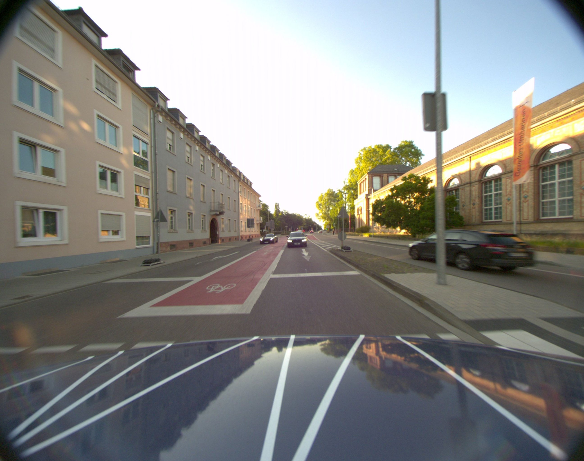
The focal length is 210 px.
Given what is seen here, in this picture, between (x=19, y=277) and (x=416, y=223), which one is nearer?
(x=19, y=277)

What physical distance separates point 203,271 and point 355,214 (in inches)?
2396

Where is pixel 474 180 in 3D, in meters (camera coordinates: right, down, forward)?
(19.94, -5.76, 22.55)

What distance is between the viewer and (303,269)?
348 inches

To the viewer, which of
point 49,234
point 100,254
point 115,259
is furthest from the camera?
point 115,259

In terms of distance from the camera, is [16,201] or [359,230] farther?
[359,230]

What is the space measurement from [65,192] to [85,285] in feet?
18.1

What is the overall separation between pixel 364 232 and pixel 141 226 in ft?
136

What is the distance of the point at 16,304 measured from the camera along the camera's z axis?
522 cm

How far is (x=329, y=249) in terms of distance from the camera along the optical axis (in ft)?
54.6

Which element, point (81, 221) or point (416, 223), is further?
point (416, 223)

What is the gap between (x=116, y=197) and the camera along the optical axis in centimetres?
1202

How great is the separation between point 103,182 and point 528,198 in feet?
106

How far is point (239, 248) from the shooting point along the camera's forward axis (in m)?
23.4

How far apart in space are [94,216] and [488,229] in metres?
32.0

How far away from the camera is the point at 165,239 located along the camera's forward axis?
654 inches

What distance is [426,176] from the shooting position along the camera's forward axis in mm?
25460

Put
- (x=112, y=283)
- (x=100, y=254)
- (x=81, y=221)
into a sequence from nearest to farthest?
(x=112, y=283)
(x=81, y=221)
(x=100, y=254)

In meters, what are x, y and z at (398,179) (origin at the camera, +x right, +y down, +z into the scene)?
(22.63, -11.37, 44.12)

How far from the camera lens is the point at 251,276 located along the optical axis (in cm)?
788

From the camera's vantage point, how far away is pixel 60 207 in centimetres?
918

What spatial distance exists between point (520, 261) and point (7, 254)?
16.7 metres

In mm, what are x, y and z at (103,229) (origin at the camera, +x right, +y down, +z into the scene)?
(-10481, -198, 11302)
